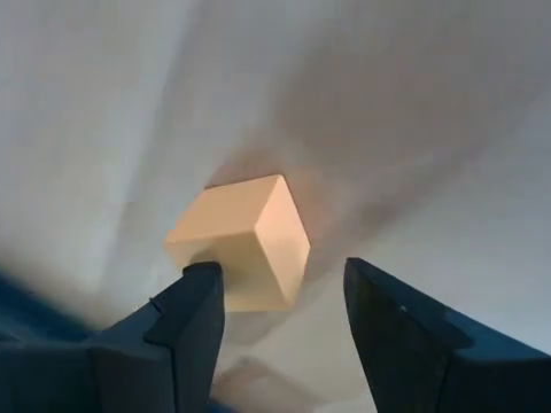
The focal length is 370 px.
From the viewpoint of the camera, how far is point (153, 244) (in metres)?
0.138

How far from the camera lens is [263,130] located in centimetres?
10.2

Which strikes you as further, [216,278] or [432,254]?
[432,254]

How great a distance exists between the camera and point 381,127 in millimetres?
95

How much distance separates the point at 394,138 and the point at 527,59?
30 millimetres

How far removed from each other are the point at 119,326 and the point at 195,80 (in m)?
0.066

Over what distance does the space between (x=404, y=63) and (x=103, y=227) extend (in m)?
0.117

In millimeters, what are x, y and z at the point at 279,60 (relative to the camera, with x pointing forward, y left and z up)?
(91, -1, 36)

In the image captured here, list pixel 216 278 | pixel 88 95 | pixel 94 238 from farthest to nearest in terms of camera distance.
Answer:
pixel 94 238, pixel 88 95, pixel 216 278

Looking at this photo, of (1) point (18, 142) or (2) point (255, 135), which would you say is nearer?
(2) point (255, 135)

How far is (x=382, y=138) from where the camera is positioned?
0.097m

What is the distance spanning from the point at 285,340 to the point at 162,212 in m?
0.072

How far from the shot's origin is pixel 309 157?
104 millimetres

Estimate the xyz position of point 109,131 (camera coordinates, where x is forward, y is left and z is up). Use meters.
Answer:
(0.114, 0.052, 0.024)

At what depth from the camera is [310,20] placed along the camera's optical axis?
85mm

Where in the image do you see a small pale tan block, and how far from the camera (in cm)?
(243,239), 9.0 cm

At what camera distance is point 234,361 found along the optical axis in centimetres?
17.0

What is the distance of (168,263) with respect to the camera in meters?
0.142
